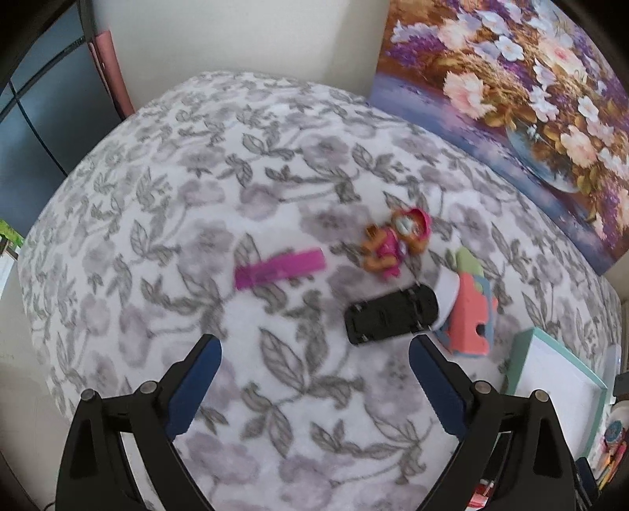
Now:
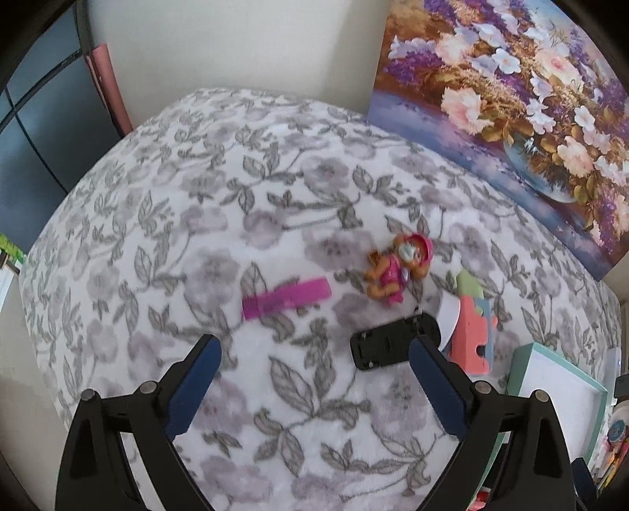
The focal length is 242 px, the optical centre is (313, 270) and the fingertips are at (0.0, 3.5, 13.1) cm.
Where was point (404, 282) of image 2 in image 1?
[401, 255]
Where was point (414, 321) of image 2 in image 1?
[411, 293]
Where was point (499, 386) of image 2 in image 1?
[499, 374]
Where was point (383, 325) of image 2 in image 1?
[378, 298]
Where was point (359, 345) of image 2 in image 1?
[353, 319]
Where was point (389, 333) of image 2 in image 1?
[384, 306]
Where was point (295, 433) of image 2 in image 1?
[284, 411]
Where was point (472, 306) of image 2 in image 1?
[472, 283]
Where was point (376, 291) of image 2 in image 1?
[372, 263]
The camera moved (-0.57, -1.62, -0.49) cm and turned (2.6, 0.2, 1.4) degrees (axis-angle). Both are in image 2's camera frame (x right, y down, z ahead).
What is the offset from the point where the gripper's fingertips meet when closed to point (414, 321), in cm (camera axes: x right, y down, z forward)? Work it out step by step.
Match in image 1: (411, 293)
Lens distortion: too large to triangulate
Depth by eye ≈ 16.4 cm
Right of the camera ≈ 7.4 cm
Down from the camera ≈ 3.8 cm
Offset = (right, down, depth) − fingertips = (7.4, 3.8, 16.4) − (0.0, 3.5, 13.1) = (7.4, 0.3, 3.3) cm
Would closing now pinch that exact spot? no
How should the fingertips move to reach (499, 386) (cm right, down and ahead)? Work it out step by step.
Match in image 1: (499, 374)
Lens distortion: too large to triangulate
Depth by eye ≈ 17.6 cm
Right of the camera ≈ 19.8 cm
Down from the camera ≈ 12.4 cm
Offset = (right, down, depth) − fingertips = (19.8, 12.4, 17.6) − (0.0, 3.5, 13.1) = (19.8, 8.9, 4.5) cm
Would closing now pinch that exact spot? no
